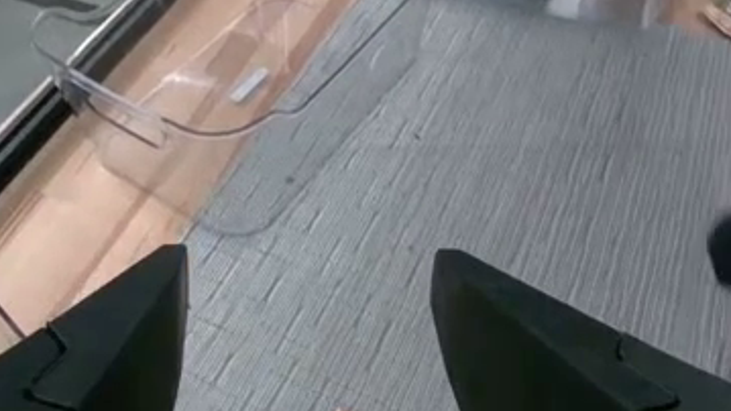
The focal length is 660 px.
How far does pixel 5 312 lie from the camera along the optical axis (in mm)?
369

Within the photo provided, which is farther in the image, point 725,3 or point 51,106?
point 725,3

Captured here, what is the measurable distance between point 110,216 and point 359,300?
17.1 centimetres

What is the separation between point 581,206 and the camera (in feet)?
1.44

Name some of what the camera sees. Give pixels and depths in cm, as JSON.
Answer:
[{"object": "grey mat", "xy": [565, 184], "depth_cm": 45.0}]

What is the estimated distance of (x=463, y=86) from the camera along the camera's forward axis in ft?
1.66

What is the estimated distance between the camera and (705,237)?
0.43 metres

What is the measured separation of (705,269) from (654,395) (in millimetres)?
386

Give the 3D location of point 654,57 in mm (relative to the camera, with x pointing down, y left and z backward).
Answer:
(-113, -217, -533)

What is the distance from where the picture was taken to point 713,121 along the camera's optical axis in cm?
49.3

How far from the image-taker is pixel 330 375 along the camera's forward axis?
0.36 meters

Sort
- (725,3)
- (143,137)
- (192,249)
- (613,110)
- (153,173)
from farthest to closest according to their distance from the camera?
1. (725,3)
2. (613,110)
3. (153,173)
4. (192,249)
5. (143,137)

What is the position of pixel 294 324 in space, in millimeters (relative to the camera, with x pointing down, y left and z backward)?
(67, 42, -377)

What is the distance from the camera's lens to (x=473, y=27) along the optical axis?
1.802 ft

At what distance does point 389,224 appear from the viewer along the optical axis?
0.42 metres

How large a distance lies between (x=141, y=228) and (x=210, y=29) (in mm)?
212

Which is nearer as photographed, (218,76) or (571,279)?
(571,279)

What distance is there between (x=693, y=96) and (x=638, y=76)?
3.9 cm
